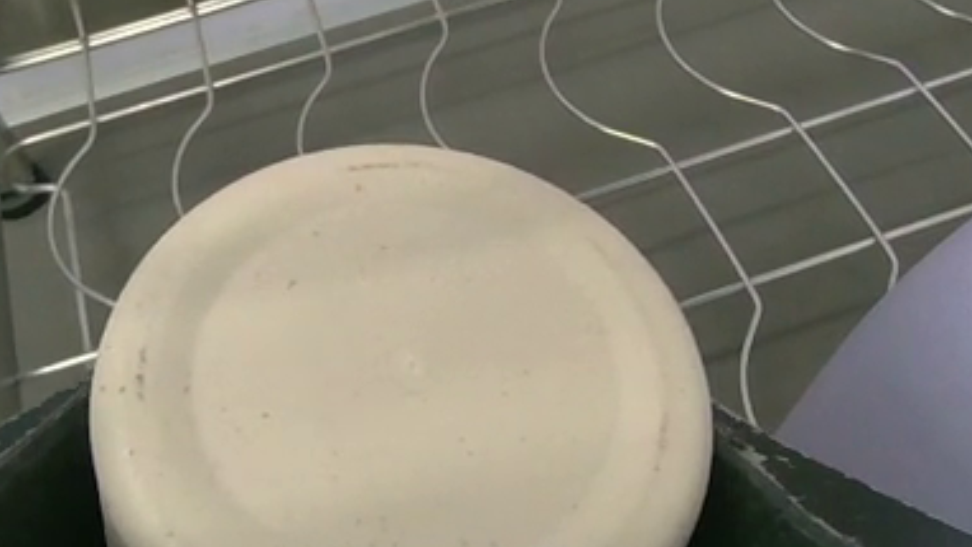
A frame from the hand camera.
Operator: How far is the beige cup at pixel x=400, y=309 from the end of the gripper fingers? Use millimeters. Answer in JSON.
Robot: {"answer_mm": 45}
